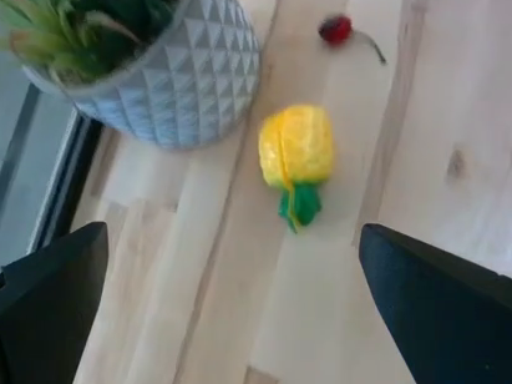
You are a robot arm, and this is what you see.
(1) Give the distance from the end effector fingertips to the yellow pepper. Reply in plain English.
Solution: Something like 0.154 meters.
